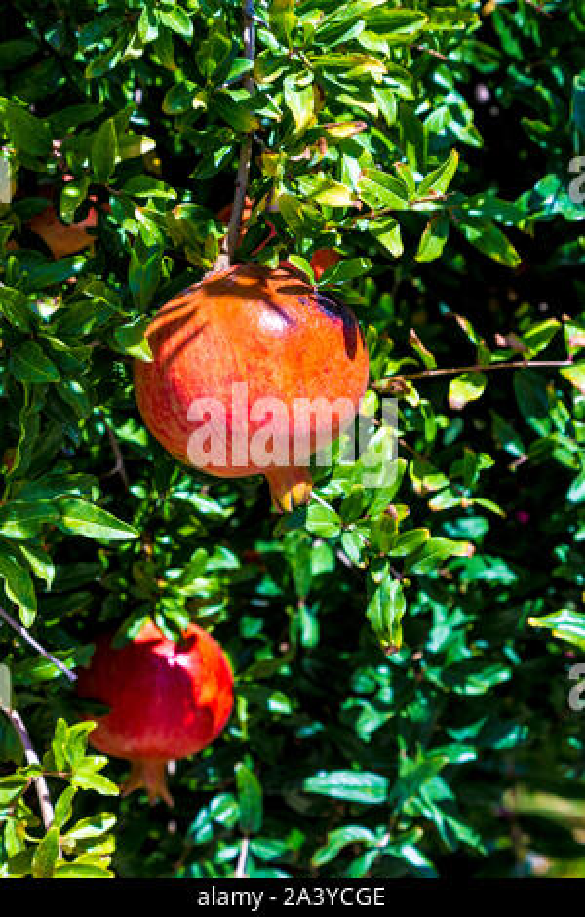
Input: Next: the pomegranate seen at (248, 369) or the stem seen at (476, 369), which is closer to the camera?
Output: pomegranate
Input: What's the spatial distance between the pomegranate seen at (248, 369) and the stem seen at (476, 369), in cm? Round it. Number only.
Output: 18
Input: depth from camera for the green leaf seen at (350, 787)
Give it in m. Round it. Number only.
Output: 0.88
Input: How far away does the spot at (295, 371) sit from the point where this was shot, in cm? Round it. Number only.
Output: 65
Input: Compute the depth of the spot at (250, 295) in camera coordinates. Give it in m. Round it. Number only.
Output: 0.66
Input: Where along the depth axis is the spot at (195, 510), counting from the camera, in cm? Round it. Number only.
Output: 83
